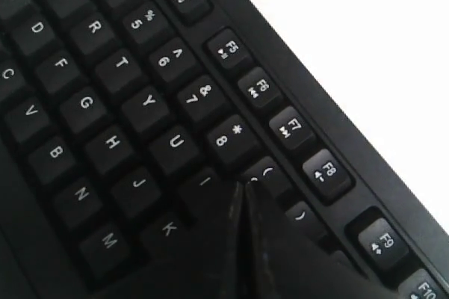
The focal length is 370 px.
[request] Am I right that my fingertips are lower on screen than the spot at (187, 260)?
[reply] no
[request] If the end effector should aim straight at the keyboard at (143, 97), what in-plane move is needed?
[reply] 3.6cm left and 3.5cm up
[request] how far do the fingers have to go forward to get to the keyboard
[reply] 3.0cm
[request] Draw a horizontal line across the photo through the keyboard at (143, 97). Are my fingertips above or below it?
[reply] below
